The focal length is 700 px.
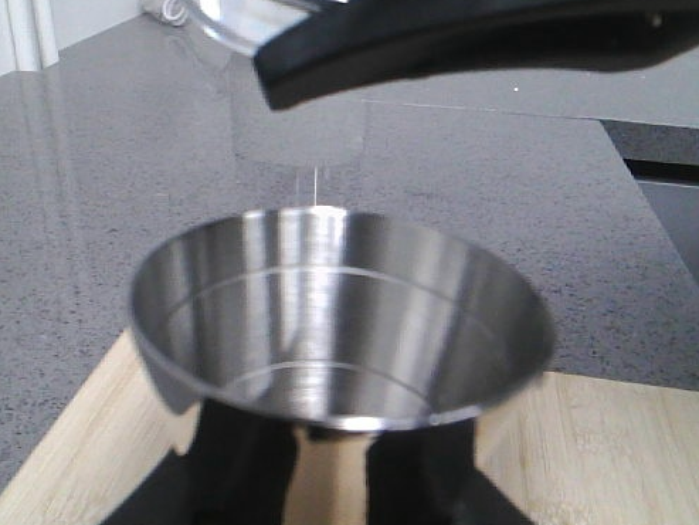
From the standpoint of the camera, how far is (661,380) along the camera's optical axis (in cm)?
34.6

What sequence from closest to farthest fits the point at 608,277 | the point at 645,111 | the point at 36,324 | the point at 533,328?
the point at 533,328 → the point at 36,324 → the point at 608,277 → the point at 645,111

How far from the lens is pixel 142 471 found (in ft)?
0.818

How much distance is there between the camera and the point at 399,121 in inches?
26.97

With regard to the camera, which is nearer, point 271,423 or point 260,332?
point 271,423

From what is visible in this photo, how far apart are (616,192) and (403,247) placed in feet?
1.648

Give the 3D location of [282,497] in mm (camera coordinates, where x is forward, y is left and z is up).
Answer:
(65, 6, -22)

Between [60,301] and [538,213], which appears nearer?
[60,301]

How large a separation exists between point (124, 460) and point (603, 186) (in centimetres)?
44.0

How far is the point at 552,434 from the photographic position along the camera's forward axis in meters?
0.281

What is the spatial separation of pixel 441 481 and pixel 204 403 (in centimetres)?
2.6

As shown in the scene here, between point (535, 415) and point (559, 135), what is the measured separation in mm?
441

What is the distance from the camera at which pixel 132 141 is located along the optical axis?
59.1cm

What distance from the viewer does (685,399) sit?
1.003ft

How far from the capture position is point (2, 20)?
0.726m

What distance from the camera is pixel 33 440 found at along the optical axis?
11.04 inches

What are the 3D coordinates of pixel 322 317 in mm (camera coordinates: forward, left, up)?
(98, 4, -8)

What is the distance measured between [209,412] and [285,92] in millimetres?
50

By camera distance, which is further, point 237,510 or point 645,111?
point 645,111

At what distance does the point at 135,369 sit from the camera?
11.74 inches

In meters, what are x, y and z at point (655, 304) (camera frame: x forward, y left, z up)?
(0.409, -0.173, -0.024)

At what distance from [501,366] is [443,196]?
45.1 centimetres

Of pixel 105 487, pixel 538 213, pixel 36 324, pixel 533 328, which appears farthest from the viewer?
pixel 538 213
